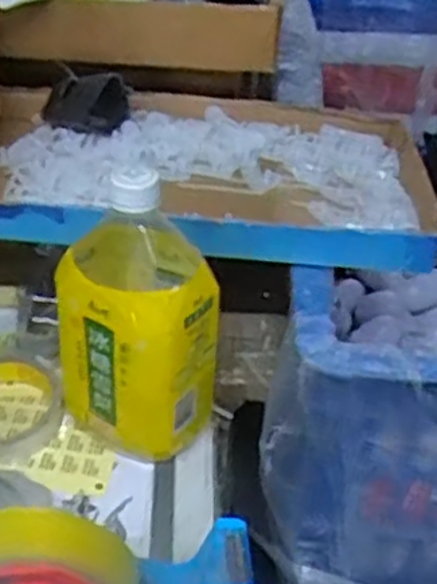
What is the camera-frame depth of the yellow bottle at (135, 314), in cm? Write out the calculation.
Edge pixels: (128, 167), (150, 461)
True span parallel to the image plane ≈ 19.3 cm
Span in the image = √((150 − 128)² + (461 − 167)²) = 295 px
Focal length ≈ 810 px
Depth = focal length × true span / span in the image = 810 × 19.3 / 295 = 53.0 cm
